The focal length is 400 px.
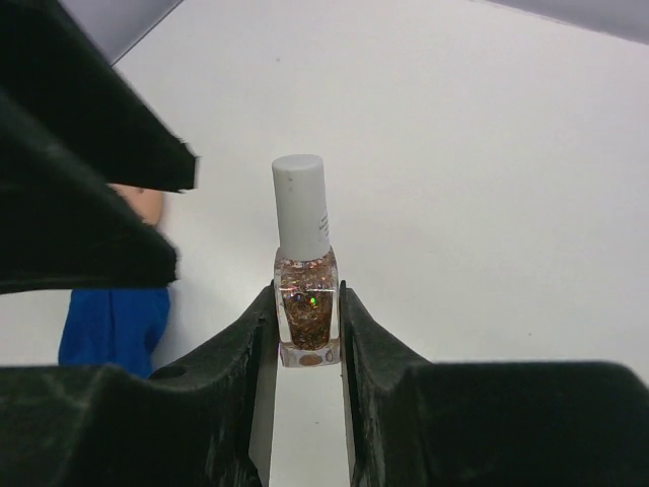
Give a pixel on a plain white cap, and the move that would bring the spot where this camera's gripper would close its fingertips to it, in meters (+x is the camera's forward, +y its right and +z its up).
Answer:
(300,206), offset (-0.033, -0.002, 0.031)

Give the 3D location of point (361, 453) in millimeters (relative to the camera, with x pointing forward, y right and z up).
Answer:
(74, 6, -39)

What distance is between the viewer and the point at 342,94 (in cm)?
47.7

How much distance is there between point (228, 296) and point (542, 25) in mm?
491

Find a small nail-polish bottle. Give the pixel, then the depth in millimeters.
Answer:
(303, 266), 122 millimeters

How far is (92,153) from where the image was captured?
134mm

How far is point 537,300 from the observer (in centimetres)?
34.3

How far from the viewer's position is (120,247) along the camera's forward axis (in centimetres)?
9.1

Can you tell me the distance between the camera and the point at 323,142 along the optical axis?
45.0 centimetres

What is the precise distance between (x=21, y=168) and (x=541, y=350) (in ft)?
1.173

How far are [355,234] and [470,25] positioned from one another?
326 mm

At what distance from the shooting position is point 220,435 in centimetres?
6.1

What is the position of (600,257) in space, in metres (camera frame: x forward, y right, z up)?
(0.352, 0.245, -0.010)

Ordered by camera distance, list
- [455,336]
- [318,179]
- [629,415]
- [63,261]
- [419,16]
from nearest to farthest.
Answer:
[629,415] → [63,261] → [318,179] → [455,336] → [419,16]

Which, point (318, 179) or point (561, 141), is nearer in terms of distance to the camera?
point (318, 179)

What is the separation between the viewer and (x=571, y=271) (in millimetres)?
350

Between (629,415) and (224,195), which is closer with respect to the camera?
(629,415)

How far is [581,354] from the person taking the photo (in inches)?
12.59
